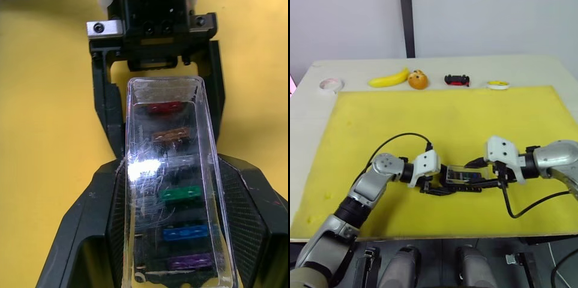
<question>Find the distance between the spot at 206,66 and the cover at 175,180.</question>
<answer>8 centimeters.</answer>
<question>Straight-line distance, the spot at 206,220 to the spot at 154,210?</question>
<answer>2 centimeters.</answer>
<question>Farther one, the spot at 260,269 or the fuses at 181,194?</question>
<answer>The fuses at 181,194.</answer>
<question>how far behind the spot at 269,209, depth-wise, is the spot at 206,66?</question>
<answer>8 centimeters.</answer>
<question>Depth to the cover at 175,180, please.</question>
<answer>9 centimeters.</answer>
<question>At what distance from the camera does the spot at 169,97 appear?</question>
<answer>11 centimeters.</answer>
